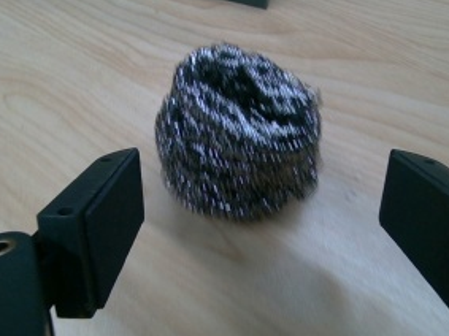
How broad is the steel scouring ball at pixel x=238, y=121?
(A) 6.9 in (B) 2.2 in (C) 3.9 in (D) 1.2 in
(B) 2.2 in
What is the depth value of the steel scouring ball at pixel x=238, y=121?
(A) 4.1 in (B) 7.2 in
(A) 4.1 in
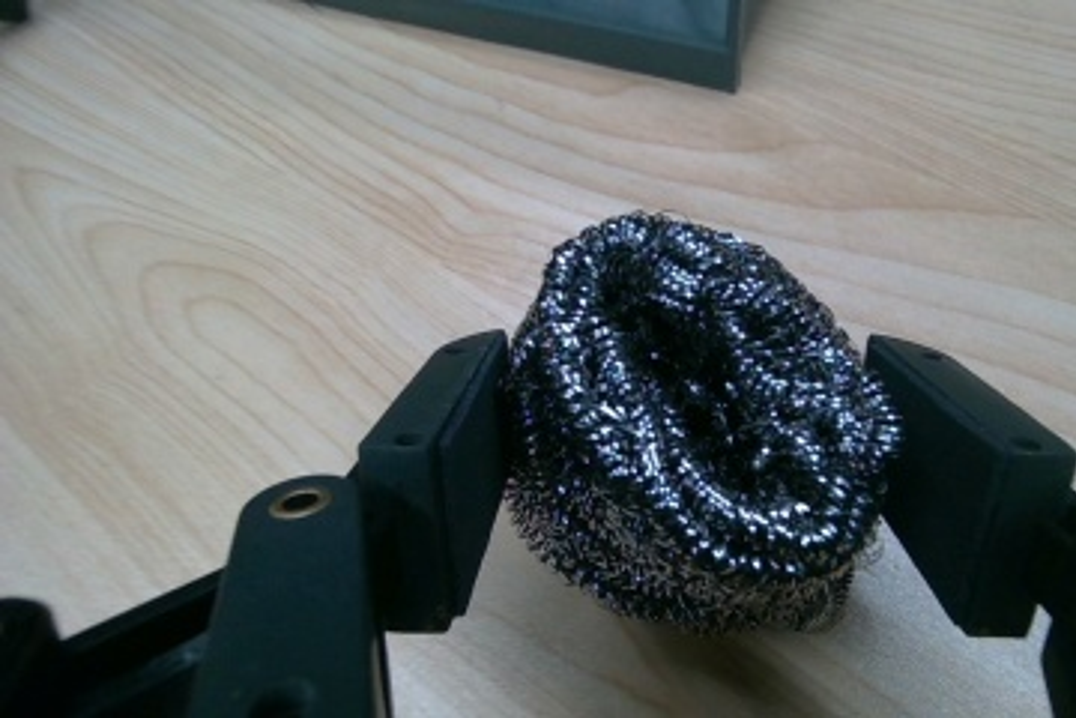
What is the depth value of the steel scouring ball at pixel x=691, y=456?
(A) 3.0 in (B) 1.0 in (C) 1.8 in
(A) 3.0 in
